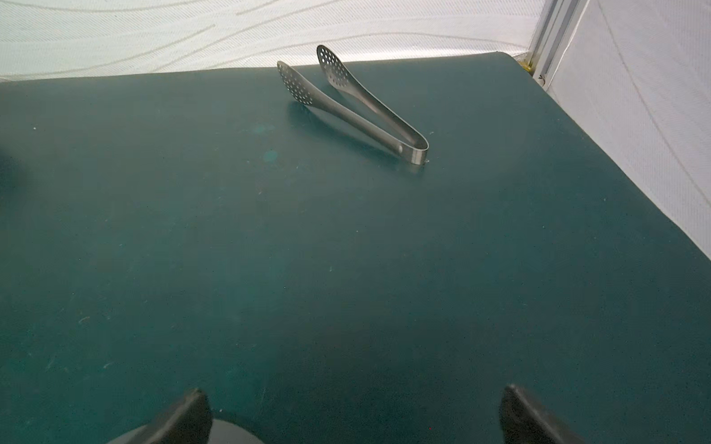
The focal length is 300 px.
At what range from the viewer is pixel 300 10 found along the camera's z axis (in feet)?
1.207

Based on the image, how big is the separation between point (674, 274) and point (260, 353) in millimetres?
278

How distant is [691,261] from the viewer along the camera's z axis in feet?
0.704

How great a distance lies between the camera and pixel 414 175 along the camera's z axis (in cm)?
26.8

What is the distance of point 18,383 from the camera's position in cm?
15.9

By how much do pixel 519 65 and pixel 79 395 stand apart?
0.521 meters

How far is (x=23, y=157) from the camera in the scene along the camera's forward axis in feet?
0.920

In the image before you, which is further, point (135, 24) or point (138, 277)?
point (135, 24)

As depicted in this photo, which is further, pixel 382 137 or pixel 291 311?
pixel 382 137

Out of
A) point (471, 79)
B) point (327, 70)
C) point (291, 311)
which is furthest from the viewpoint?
point (471, 79)

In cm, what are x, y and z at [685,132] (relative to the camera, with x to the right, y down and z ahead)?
(28.7, -7.2, 26.9)

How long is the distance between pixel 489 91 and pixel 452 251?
0.234 meters

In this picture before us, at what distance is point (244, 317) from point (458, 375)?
129 mm

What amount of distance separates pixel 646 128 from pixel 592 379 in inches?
10.44

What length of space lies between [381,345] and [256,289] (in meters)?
0.087

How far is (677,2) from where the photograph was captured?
0.278 m

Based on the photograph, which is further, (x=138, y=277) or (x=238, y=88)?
(x=238, y=88)

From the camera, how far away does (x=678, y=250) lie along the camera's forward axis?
22.1 cm

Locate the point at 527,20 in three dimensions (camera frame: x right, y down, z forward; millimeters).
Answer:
(212, -232, 385)

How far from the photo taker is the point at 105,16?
0.351m

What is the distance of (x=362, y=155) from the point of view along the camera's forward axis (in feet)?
0.935

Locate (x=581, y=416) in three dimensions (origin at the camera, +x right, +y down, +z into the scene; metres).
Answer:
(0.115, 0.093, 0.152)

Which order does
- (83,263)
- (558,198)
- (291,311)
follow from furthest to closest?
1. (558,198)
2. (83,263)
3. (291,311)
